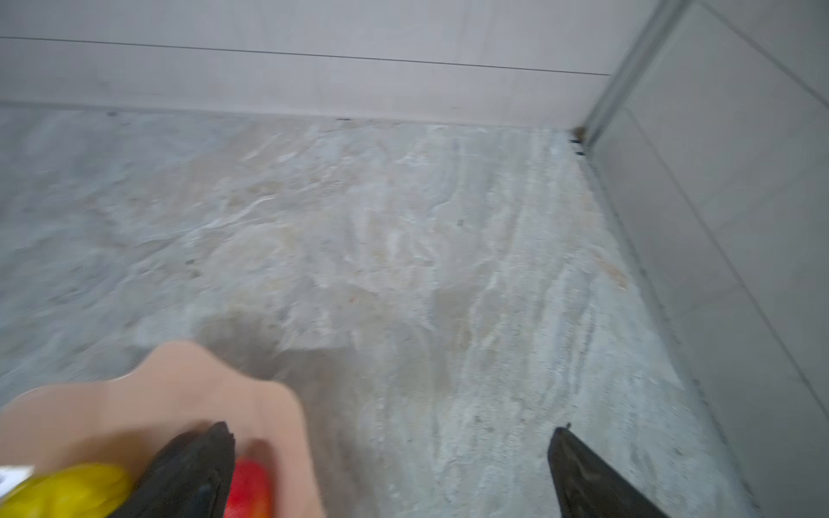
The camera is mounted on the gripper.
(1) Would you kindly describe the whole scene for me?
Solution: The camera looks down at a grey, marbled surface bordered by pale tiled walls that meet in a corner. At the lower left is part of a light pink or beige container with a wavy rim, holding colourful items. Two dark gripper fingertips show at the bottom edge.
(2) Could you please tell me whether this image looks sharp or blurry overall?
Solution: Somewhat blurry overall.
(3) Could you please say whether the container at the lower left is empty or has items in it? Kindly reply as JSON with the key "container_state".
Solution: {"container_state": "has items in it"}
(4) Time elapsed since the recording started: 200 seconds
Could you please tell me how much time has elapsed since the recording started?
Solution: 200 seconds
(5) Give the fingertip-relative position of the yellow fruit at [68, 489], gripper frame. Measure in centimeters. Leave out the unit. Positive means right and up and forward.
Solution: [-21.1, -11.1, 4.6]
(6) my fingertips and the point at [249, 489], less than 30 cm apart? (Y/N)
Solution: Y.
